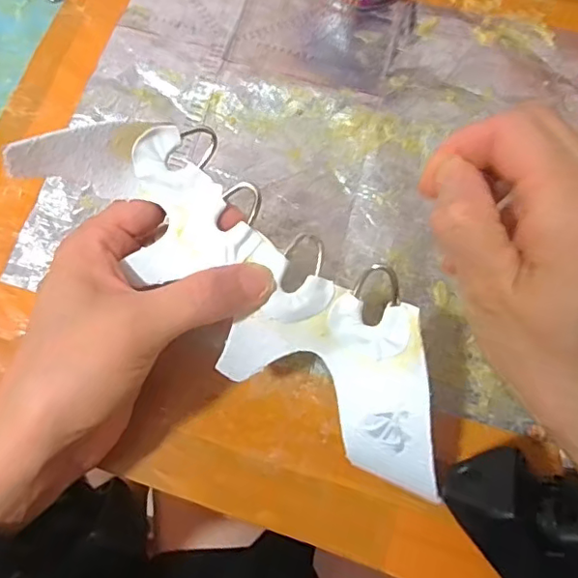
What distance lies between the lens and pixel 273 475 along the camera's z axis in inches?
10.75

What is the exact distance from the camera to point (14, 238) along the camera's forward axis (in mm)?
280

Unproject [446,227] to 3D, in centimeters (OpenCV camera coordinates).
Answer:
(5.4, -2.2, 19.7)

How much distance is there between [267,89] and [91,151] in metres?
0.143

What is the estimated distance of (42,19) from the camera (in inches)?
12.45

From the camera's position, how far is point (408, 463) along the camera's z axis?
0.248 meters

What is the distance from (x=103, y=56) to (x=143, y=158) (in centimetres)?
13.4

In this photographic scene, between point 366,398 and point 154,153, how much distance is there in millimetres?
136

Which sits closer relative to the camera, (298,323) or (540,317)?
(540,317)

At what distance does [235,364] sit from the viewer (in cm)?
23.8

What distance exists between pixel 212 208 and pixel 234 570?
31.5cm

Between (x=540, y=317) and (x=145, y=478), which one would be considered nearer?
(x=540, y=317)

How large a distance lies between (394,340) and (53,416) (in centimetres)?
13.7

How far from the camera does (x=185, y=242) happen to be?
23.0cm

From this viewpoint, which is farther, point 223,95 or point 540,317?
point 223,95

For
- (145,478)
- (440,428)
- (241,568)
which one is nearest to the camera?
(145,478)

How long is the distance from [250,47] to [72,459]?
247 mm

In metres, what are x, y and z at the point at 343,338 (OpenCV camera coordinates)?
(0.022, 0.020, 0.242)

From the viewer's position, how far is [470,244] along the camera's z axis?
19.6 cm

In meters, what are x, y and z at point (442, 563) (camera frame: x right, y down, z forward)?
(0.066, 0.119, 0.268)

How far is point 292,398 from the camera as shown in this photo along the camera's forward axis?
280 mm

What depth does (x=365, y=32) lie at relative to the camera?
1.116 feet

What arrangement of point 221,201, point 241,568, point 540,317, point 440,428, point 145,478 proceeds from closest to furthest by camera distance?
1. point 540,317
2. point 221,201
3. point 145,478
4. point 440,428
5. point 241,568
